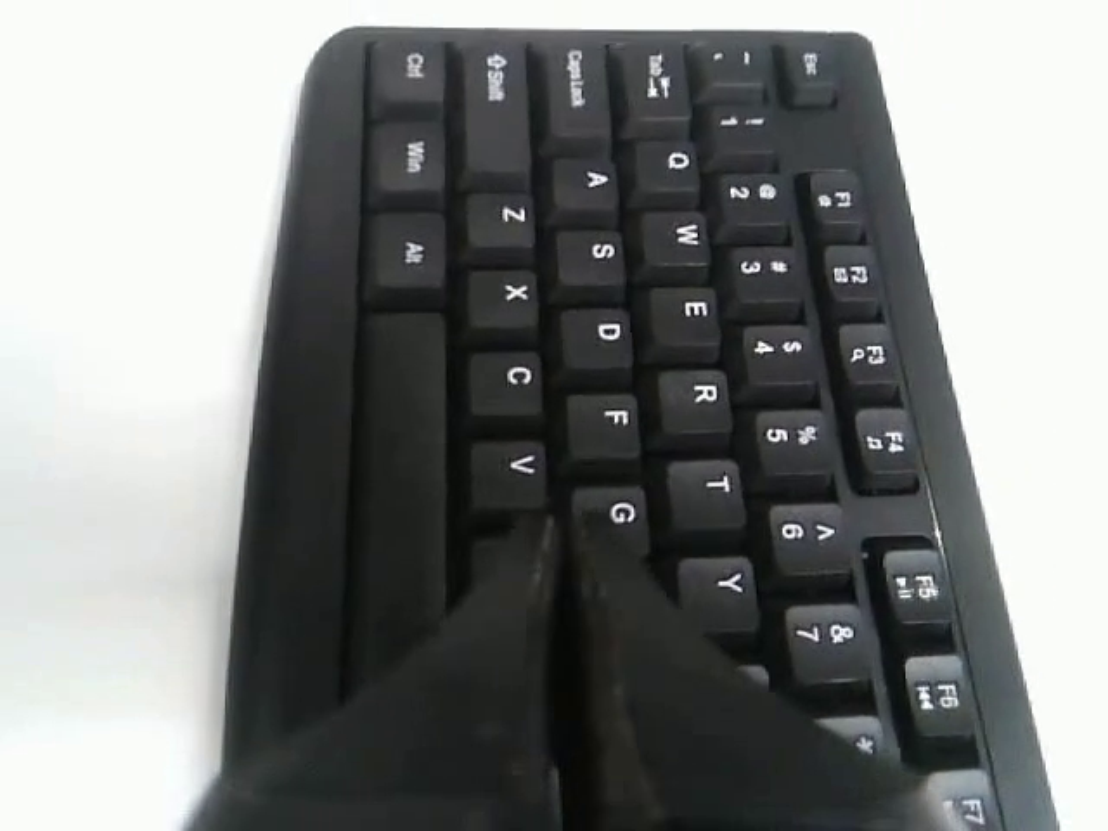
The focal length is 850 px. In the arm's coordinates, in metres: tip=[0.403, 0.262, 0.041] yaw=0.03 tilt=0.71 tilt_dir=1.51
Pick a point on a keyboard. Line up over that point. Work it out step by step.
Keyboard: pixel (598, 272)
Where the gripper would land: (542, 635)
Error right in the image: about 0.010 m
Error up in the image: about 0.074 m
Image right, in the arm's axes = (cos(yaw), sin(yaw)) = (cos(0.03), sin(0.03)) = (1.000, 0.030)
Image up, in the arm's axes = (-sin(yaw), cos(yaw)) = (-0.030, 1.000)
Move = error right * image right + error up * image up = 0.010 * (1.000, 0.030) + 0.074 * (-0.030, 1.000) = (0.008, 0.074) m
New position = tip + move = (0.403, 0.262) + (0.008, 0.074) = (0.411, 0.336) m
Length of the move = sqrt(0.008^2 + 0.074^2) = 0.074 m
Lined up before moving (within 0.02 m)? 0.074 >= 0.02, so no
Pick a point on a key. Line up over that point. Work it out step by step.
Key: pixel (405, 243)
Where the gripper would land: (542, 635)
Error right in the image: about -0.031 m
Error up in the image: about 0.079 m
Image right, in the arm's axes = (cos(yaw), sin(yaw)) = (cos(0.03), sin(0.03)) = (1.000, 0.030)
Image up, in the arm's axes = (-sin(yaw), cos(yaw)) = (-0.030, 1.000)
Move = error right * image right + error up * image up = -0.031 * (1.000, 0.030) + 0.079 * (-0.030, 1.000) = (-0.033, 0.078) m
New position = tip + move = (0.403, 0.262) + (-0.033, 0.078) = (0.370, 0.340) m
Length of the move = sqrt((-0.033)^2 + 0.078^2) = 0.085 m
Lined up before moving (within 0.02 m)? 0.085 >= 0.02, so no
